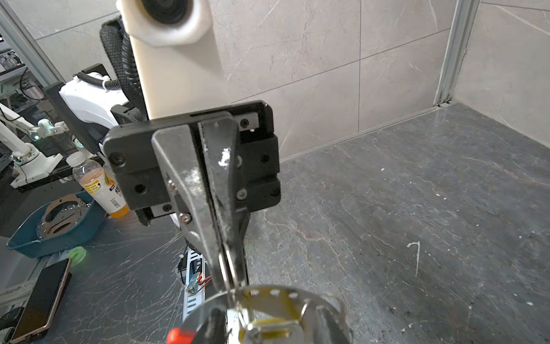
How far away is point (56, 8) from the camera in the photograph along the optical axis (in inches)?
19.25

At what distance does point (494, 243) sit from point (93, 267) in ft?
2.822

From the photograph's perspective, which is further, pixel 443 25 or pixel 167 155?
pixel 443 25

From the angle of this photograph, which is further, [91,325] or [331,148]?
[331,148]

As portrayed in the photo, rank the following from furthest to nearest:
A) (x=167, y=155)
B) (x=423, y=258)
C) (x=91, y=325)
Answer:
(x=91, y=325), (x=423, y=258), (x=167, y=155)

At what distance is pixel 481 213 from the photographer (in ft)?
1.546

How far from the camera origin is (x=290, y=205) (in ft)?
1.946

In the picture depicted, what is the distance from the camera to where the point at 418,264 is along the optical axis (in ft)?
1.399

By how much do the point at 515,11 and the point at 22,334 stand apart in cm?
124.8

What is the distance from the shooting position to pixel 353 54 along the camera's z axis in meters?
0.683

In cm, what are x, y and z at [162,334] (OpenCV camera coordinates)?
(-20.9, 28.3, 42.9)

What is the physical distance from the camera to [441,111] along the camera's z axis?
731 mm

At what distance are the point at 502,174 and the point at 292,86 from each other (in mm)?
525

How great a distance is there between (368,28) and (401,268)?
564mm

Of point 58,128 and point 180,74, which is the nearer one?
point 180,74

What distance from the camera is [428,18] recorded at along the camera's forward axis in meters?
0.676

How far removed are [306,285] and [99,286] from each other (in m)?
0.475

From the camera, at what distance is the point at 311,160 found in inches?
27.53

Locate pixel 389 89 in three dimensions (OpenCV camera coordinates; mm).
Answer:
(357, -237, 768)

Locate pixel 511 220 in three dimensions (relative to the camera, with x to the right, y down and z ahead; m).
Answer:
(0.435, 0.084, 0.450)

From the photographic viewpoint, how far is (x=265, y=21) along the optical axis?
0.593 meters

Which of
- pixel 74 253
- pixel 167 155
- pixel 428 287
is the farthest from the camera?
pixel 74 253

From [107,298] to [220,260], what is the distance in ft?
1.941
